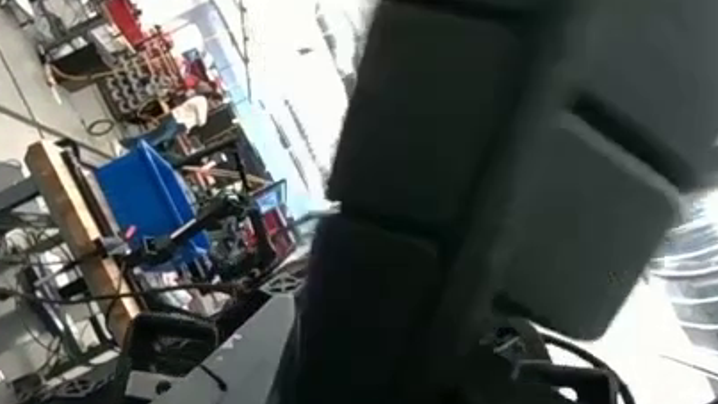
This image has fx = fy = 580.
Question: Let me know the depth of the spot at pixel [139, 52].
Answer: 524 cm.

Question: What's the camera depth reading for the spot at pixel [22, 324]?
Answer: 255 cm.

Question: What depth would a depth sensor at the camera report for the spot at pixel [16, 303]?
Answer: 259 cm.

